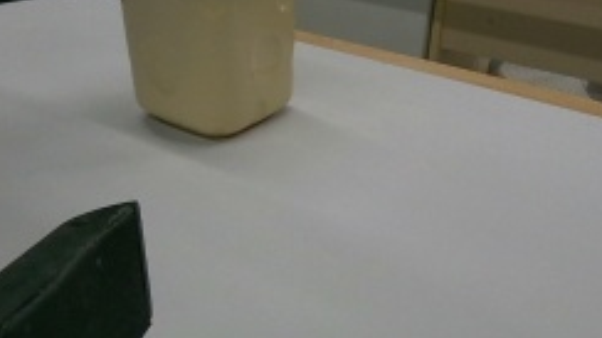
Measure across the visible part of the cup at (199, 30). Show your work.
Actual size ≈ 9.7 cm
Endpoints: (127, 30), (294, 30)
Size in the image = 294 - 127 = 167 px
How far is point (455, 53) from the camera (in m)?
1.563
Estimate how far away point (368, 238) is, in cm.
24.8
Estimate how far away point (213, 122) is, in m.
0.313
